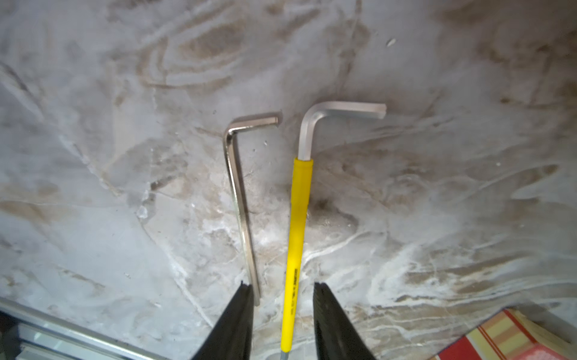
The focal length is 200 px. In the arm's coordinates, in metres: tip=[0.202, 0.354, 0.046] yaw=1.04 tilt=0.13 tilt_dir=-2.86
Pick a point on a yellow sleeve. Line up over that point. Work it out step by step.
Yellow sleeve: pixel (296, 233)
Spot straight below the gripper: (289, 258)
Offset right in the image ~ 0.003 m
Offset up in the image ~ 0.016 m
Image right, in the arm's axes = (cos(yaw), sin(yaw)) = (cos(1.04), sin(1.04)) = (0.506, 0.862)
Image up, in the arm's axes = (-sin(yaw), cos(yaw)) = (-0.862, 0.506)
Move = offset right * image right + offset up * image up = 0.003 * (0.506, 0.862) + 0.016 * (-0.862, 0.506) = (-0.012, 0.011) m
Target = tip + move = (0.202, 0.354) + (-0.012, 0.011) = (0.190, 0.365) m
Length of the move = sqrt((-0.012)**2 + 0.011**2) = 0.016 m
Lined up before the move (within 0.02 m)? 0.016 < 0.02, so yes
